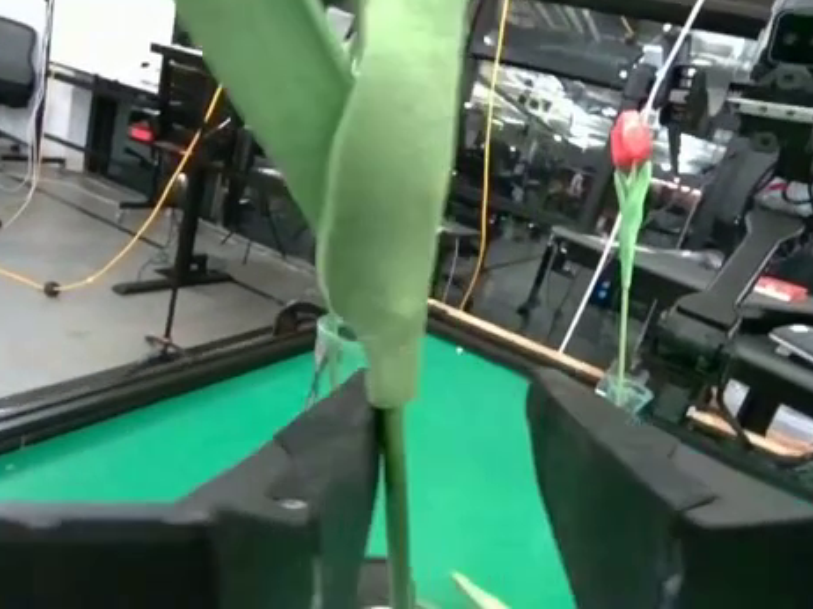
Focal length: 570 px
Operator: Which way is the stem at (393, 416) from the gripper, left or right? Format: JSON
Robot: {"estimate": "left"}
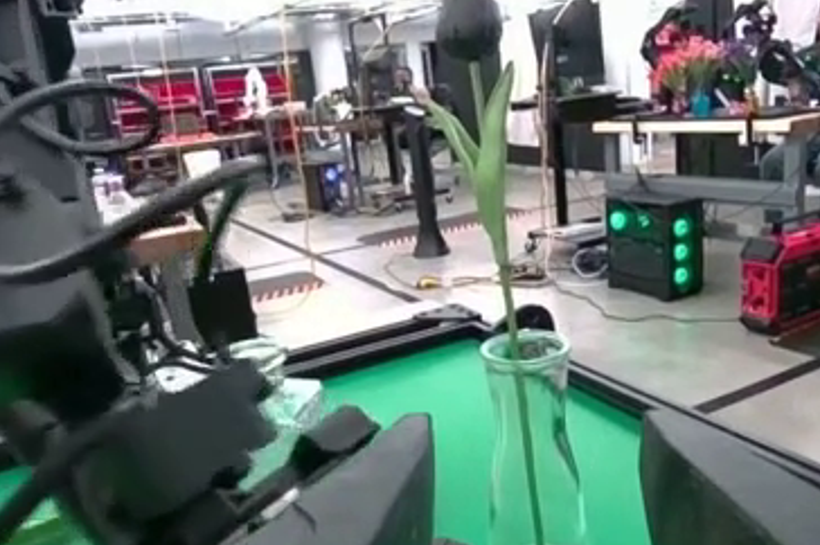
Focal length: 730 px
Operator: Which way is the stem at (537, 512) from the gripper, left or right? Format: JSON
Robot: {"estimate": "right"}
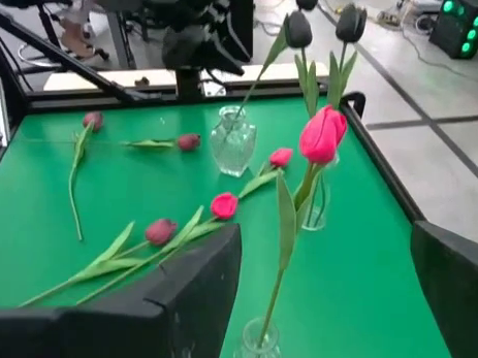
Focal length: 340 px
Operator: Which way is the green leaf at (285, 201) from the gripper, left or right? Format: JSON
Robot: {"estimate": "left"}
